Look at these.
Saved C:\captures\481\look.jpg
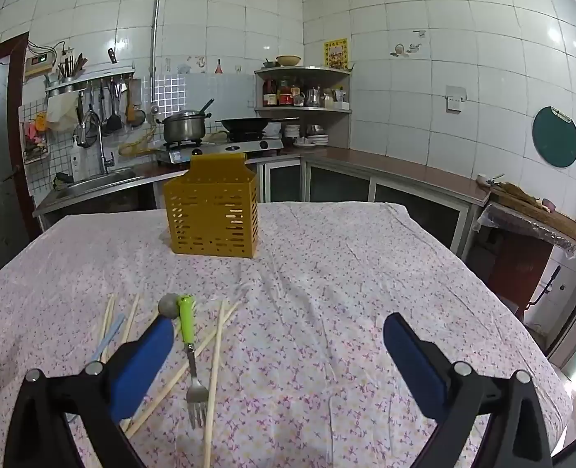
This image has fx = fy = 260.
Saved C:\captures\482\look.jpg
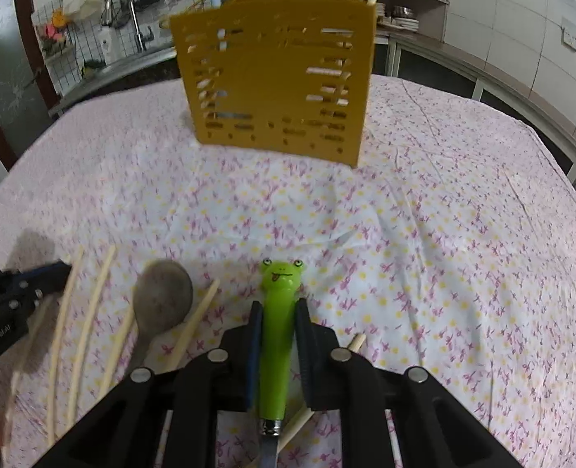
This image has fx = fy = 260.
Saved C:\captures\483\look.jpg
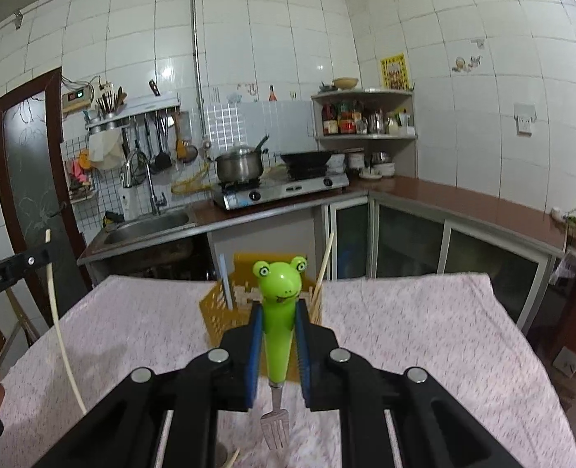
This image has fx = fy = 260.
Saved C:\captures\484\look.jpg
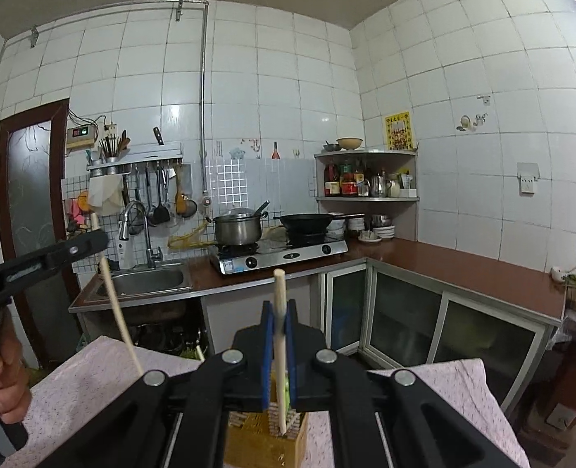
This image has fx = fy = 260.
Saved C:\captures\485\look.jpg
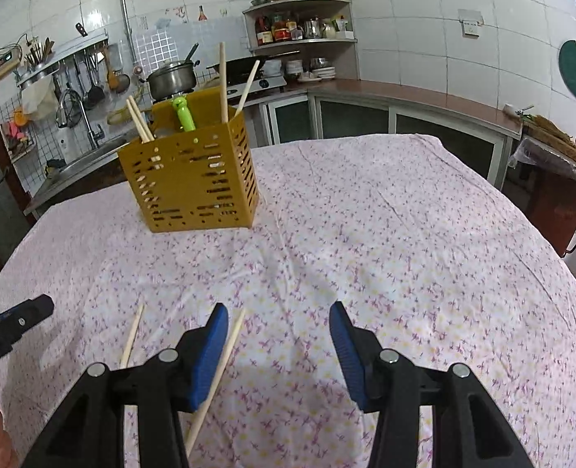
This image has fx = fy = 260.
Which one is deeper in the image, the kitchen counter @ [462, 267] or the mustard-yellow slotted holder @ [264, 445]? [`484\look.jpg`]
kitchen counter

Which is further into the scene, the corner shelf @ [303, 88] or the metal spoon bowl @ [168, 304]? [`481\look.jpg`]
corner shelf

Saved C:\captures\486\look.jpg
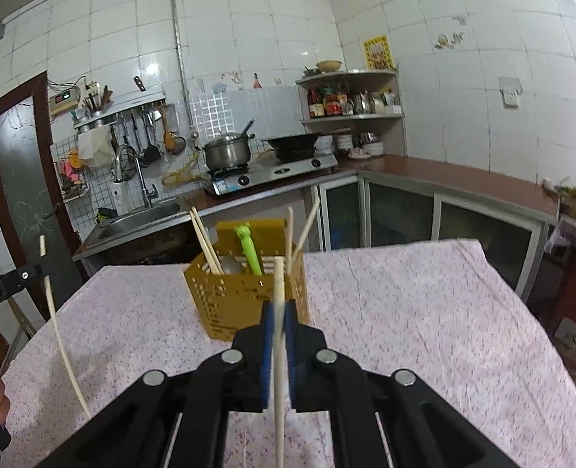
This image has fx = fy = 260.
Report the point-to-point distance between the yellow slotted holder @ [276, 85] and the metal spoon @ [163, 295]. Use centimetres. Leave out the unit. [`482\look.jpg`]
16.0

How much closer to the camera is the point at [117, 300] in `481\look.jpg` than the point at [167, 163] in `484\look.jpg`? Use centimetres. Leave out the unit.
101.8

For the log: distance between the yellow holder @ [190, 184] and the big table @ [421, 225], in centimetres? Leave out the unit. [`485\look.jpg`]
27.7

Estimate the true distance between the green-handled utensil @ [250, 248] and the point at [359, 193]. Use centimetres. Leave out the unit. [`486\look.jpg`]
122.5

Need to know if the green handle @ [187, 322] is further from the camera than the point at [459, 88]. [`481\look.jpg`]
no

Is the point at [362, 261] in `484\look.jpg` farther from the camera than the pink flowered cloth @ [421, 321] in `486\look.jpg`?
yes

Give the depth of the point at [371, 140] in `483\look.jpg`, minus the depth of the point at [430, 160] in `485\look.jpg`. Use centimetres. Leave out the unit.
149.7

